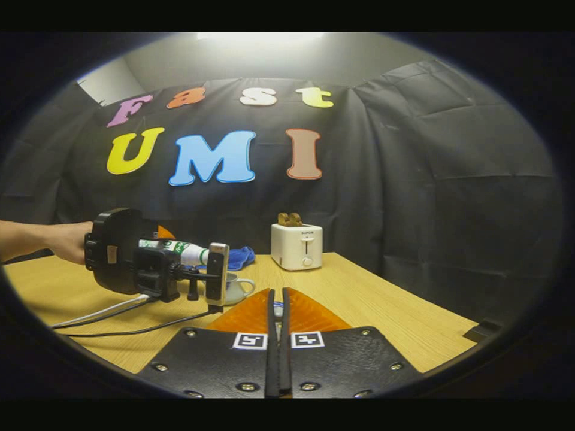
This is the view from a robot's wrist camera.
how far away is the white toaster seen at column 296, row 245 from the camera in this shot
No need to be exact. Answer in a sentence.
The white toaster seen at column 296, row 245 has a depth from the camera of 526 mm.
How much distance separates the camera from the wooden table seen at column 372, row 299? No need to be exact. Answer in a sentence.
From where the picture was taken, the wooden table seen at column 372, row 299 is about 309 mm away.
how far away is the surface at column 262, row 194 from the camera in this shot
No need to be exact. Answer in a sentence.
Relative to the camera, the surface at column 262, row 194 sits at a depth of 740 mm.
Would you say the blue cloth seen at column 239, row 257 sits under 400 mm away from the camera?
Nope
